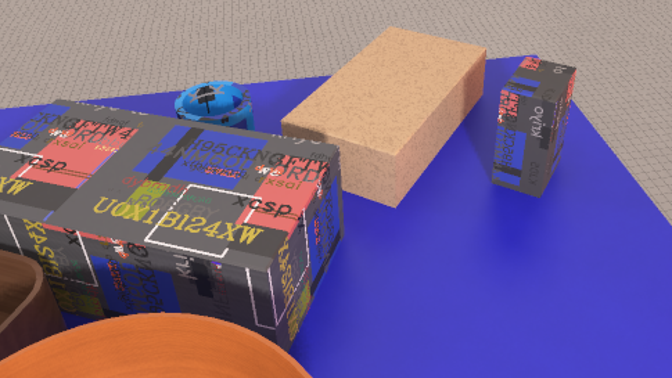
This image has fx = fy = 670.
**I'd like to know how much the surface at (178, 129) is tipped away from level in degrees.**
0

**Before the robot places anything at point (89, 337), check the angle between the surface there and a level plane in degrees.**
89

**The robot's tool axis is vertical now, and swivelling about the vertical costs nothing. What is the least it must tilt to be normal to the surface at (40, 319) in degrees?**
90

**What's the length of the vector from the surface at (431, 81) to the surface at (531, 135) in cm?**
7.0

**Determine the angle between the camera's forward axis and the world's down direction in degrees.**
50

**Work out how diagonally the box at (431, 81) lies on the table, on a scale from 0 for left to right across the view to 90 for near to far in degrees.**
59

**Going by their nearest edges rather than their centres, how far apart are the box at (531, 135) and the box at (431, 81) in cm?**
3.4

